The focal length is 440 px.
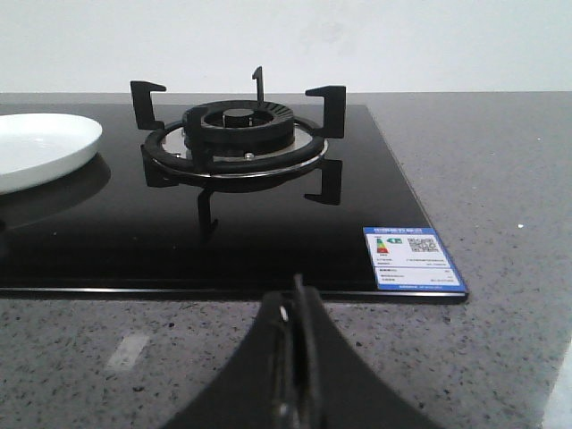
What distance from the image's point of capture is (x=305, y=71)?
2.227 ft

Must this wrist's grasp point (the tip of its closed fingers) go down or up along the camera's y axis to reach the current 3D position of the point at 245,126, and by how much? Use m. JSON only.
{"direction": "up", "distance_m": 0.106}

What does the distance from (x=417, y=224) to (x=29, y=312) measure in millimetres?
235

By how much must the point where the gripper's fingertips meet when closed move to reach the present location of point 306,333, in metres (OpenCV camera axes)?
(0.002, -0.006, -0.027)

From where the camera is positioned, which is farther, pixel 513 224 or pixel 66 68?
pixel 66 68

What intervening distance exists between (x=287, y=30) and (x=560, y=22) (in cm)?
39.3

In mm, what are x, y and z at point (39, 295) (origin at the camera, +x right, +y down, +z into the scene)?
(-131, 49, 239)

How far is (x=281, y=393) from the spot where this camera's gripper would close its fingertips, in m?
0.045

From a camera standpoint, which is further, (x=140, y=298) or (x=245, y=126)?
(x=245, y=126)

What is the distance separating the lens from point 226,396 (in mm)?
69

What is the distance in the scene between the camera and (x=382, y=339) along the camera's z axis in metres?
0.211

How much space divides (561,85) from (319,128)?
0.460 metres

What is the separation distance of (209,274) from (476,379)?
14.2 centimetres

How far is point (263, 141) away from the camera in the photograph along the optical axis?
1.296 ft

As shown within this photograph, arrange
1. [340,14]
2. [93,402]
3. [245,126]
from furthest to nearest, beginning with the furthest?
1. [340,14]
2. [245,126]
3. [93,402]

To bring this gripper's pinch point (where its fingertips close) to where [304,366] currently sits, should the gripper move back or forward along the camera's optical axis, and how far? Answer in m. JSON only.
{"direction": "back", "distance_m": 0.034}

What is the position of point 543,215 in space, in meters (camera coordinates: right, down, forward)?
(0.190, 0.009, 0.323)

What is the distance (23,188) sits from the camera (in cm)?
33.5

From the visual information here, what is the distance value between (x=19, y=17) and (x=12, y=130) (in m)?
0.300

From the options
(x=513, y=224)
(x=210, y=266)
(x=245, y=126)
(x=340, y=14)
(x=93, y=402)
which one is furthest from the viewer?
(x=340, y=14)

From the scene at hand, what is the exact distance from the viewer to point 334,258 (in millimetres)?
261

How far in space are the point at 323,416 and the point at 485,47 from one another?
0.710 meters

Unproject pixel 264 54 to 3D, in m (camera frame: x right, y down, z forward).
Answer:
(-0.028, -0.226, 0.669)

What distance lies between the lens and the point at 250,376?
0.245 feet

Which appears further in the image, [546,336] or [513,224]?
[513,224]

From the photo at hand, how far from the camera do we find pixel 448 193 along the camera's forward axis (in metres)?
0.358

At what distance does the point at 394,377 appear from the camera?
0.624 ft
